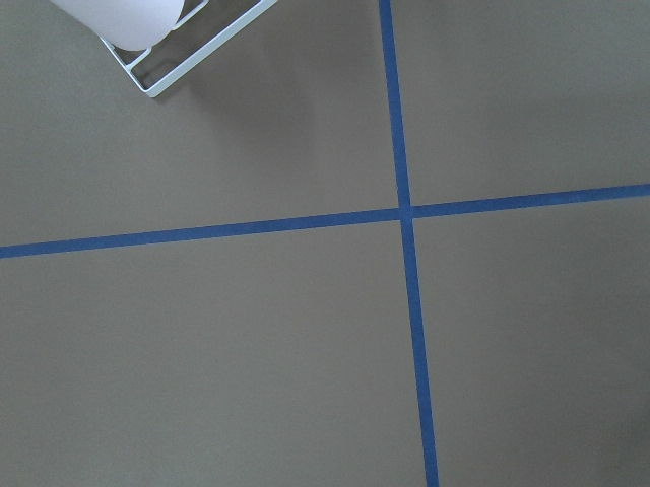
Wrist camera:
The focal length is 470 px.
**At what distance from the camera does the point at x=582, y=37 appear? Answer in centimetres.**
38.4 cm

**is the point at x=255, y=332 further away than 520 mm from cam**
No

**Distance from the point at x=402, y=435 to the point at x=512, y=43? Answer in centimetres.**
33.3 cm

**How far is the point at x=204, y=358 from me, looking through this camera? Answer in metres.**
0.396 m

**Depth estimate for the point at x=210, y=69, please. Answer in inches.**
15.8 in

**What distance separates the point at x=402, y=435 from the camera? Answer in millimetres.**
383 mm

